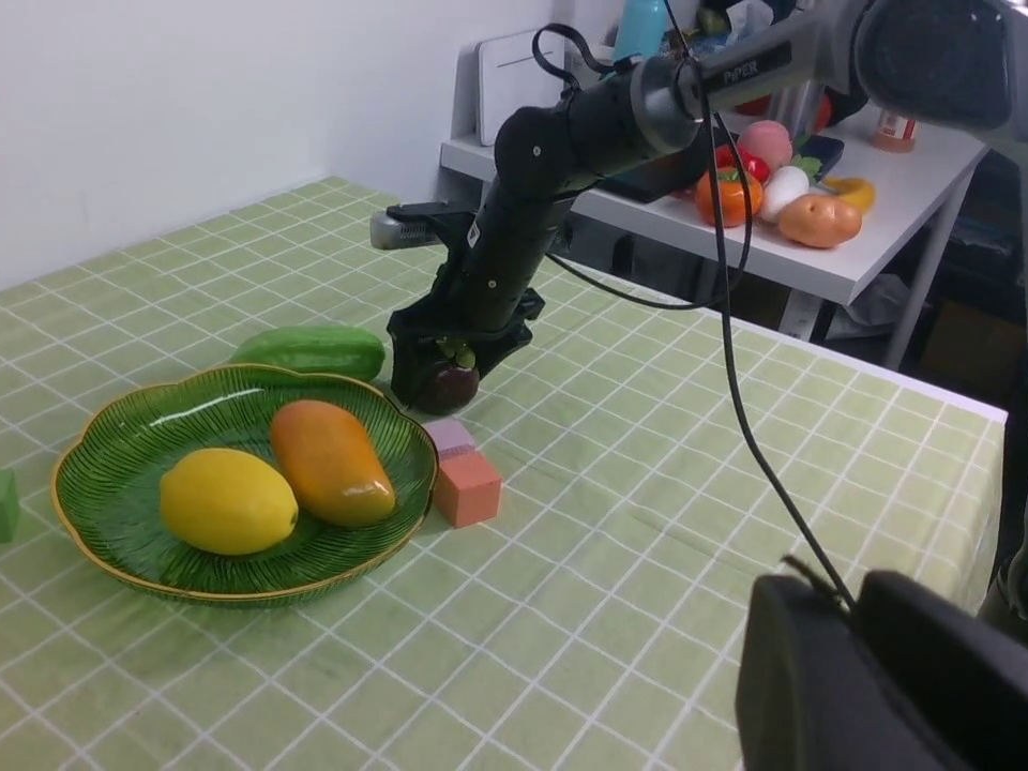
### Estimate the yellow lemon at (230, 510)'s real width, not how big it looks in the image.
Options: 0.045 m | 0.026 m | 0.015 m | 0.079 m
0.079 m

